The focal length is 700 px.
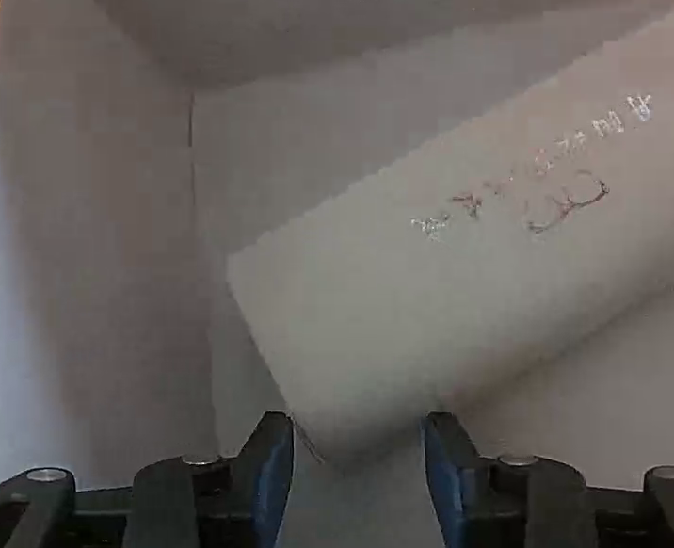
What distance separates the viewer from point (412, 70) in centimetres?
21.7

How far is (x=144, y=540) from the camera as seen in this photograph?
0.081m

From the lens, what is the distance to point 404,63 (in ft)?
0.716

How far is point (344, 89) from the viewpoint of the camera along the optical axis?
22.2cm

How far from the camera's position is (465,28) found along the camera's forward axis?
0.214 metres

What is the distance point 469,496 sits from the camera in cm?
10.6

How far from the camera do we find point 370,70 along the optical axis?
22.1cm

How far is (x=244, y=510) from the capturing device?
10.1 cm
